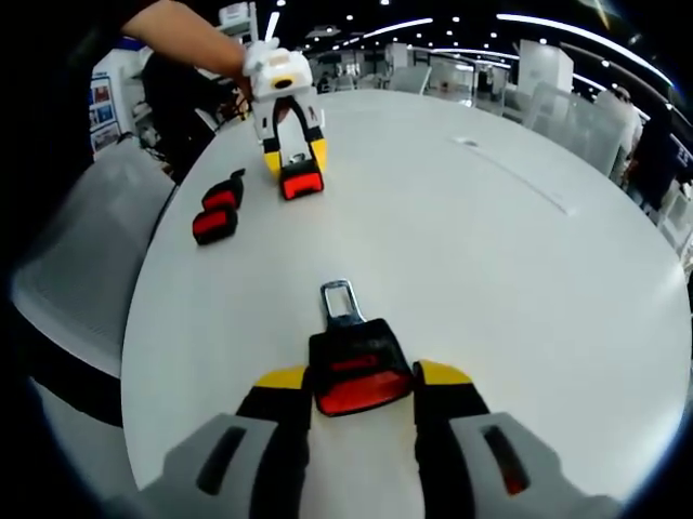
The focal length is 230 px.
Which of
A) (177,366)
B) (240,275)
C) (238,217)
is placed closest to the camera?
(177,366)

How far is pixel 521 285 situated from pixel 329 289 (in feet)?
0.532

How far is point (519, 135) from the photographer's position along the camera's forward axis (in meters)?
0.490

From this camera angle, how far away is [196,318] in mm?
159

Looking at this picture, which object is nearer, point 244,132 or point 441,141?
point 441,141

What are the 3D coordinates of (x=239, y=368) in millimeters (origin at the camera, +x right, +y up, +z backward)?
(-78, -71, -131)

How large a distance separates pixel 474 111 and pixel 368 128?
2.070 feet

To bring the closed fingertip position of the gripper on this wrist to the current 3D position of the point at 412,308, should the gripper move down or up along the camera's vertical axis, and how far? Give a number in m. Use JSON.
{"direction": "up", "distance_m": 0.031}

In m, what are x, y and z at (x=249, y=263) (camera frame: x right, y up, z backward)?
(-0.097, 0.002, -0.197)

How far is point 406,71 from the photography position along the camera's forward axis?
3.992ft

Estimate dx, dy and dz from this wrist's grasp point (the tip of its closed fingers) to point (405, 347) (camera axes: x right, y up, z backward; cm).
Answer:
(2.9, 0.9, -1.1)

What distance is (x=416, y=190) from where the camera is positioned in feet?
0.849

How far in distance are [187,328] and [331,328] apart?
13.0 cm

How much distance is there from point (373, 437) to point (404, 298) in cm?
9.8

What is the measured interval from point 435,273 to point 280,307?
0.405 feet

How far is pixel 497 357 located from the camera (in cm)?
12.3

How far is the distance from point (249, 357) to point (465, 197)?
0.907 ft

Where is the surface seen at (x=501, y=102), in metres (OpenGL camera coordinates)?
(1.863, 2.059, -1.867)

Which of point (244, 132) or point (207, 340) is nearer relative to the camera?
point (207, 340)

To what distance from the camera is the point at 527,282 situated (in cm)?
15.9

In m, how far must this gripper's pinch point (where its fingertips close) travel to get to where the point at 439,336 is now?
0.056

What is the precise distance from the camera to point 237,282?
0.182 metres

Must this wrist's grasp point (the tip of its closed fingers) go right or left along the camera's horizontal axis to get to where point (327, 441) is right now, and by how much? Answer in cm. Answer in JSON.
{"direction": "left", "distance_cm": 1.9}

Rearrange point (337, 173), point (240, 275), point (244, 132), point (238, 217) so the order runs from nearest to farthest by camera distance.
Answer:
point (240, 275) < point (238, 217) < point (337, 173) < point (244, 132)

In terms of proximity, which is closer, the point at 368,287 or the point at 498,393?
the point at 498,393

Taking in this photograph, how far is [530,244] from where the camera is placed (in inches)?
7.43

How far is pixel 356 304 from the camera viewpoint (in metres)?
0.158
